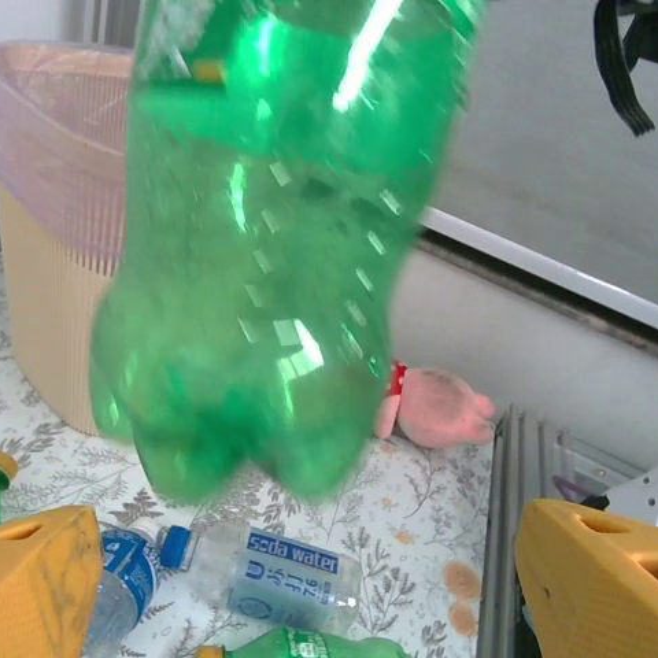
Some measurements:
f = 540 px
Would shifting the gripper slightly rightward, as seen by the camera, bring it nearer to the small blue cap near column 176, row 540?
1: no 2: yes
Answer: 1: no
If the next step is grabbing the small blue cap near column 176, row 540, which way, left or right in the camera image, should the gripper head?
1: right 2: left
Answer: 2: left
